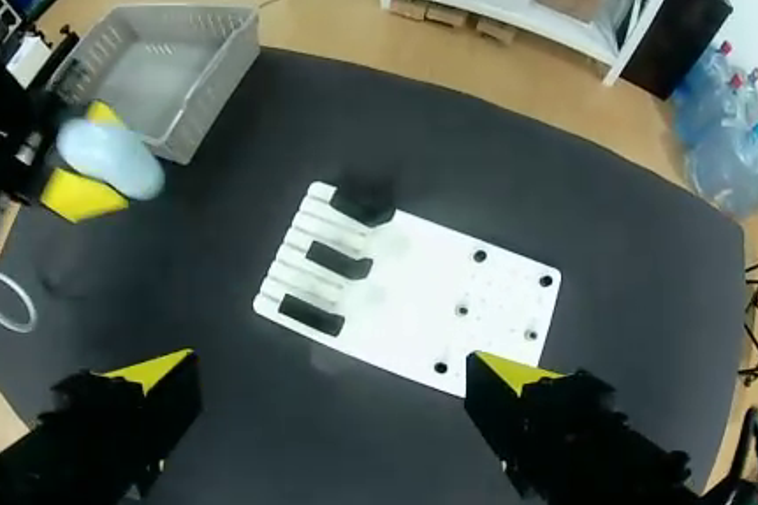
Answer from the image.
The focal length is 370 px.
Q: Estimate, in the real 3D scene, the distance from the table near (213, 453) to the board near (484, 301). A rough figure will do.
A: Roughly 0.33 m.
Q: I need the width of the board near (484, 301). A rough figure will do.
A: About 0.16 m.
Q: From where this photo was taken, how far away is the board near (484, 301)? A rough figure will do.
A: Estimated at 0.35 m.
